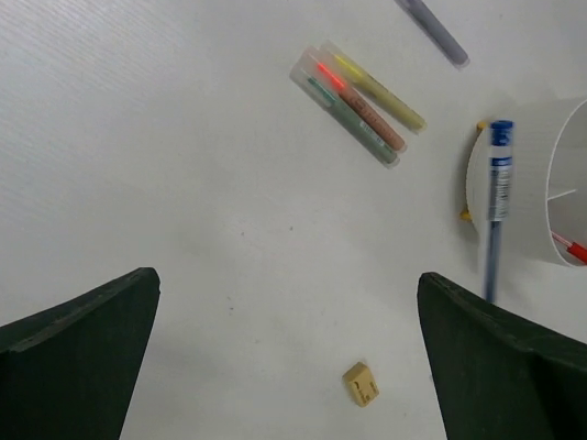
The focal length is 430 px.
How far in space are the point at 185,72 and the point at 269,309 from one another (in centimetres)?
17.6

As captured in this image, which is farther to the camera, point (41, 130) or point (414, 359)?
point (414, 359)

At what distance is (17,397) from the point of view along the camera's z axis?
0.256ft

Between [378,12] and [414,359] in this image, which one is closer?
[378,12]

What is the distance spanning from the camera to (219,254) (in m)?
0.298

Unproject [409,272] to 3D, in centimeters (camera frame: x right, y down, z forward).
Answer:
(10.7, 4.8, 39.4)

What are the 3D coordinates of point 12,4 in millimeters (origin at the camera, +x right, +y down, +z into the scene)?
(-145, -111, 225)

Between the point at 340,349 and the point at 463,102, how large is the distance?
0.835ft

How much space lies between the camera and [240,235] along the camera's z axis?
0.304 m

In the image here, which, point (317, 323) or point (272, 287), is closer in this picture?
point (272, 287)

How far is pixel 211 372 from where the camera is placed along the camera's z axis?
305 millimetres

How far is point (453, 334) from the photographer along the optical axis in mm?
114

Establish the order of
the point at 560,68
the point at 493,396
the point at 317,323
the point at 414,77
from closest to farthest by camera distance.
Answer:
1. the point at 493,396
2. the point at 317,323
3. the point at 414,77
4. the point at 560,68

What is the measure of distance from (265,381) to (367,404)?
4.05 inches

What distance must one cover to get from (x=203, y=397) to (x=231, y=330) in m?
0.051

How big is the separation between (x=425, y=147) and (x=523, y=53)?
0.170 m

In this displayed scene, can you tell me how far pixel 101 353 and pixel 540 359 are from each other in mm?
100

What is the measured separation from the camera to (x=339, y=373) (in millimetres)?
365

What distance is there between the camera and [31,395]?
0.269ft

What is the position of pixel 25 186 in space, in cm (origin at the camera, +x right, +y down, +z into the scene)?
(-14.7, -1.8, 23.6)

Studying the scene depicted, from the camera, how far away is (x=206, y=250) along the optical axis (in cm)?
29.3

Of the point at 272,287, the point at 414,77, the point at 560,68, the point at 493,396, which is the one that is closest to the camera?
the point at 493,396

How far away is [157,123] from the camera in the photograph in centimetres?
26.8
